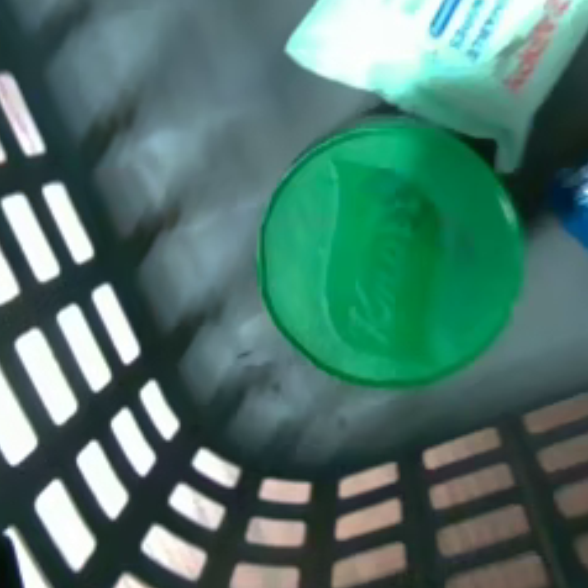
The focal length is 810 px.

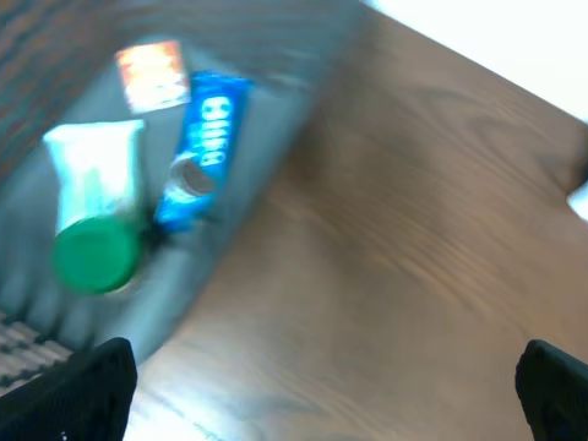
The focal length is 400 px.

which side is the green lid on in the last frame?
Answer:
Left
